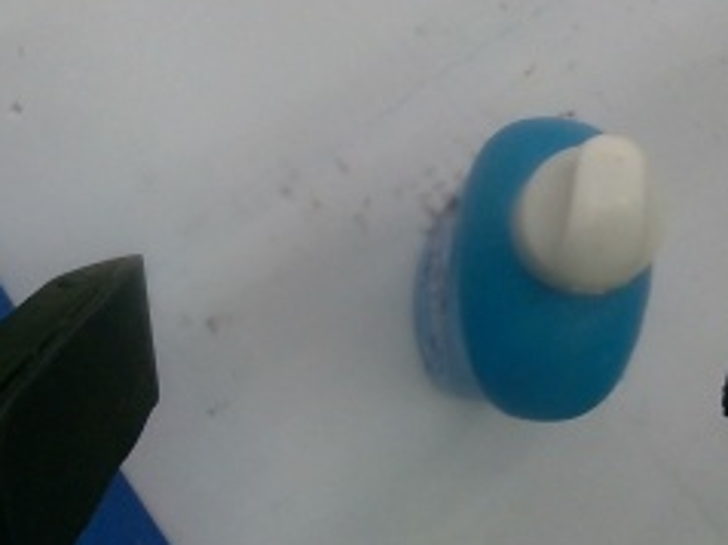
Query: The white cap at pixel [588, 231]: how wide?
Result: ~3.1 centimeters
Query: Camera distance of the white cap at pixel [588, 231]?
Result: ~14.3 centimeters
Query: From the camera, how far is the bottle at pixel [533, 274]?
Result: ~15.7 centimeters
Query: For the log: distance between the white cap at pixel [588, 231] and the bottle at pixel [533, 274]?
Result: ~1.9 centimeters
